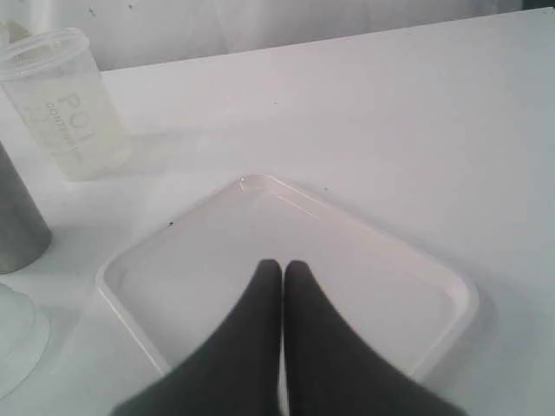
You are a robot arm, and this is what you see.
how far left right up down to get on the frosted cup
Answer: Left: 0.209 m and up: 0.003 m.
Please report the distance between the fingertips and the tray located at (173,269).
Answer: 0.246 m.
How much approach distance remains between the fingertips and the frosted cup?
Answer: 0.341 m.
